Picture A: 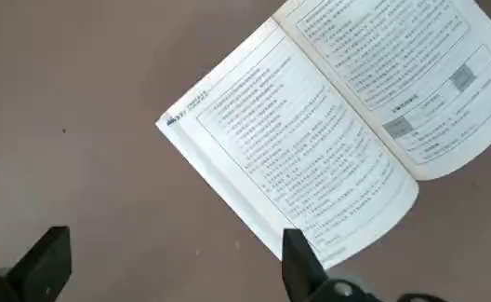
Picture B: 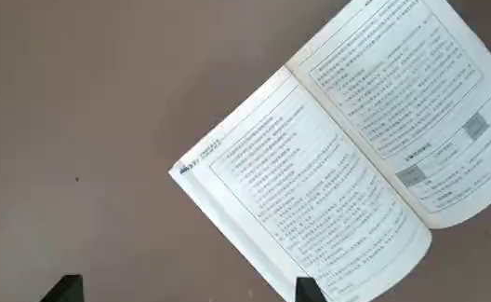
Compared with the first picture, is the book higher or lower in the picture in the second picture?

lower

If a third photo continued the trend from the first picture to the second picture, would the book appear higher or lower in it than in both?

lower

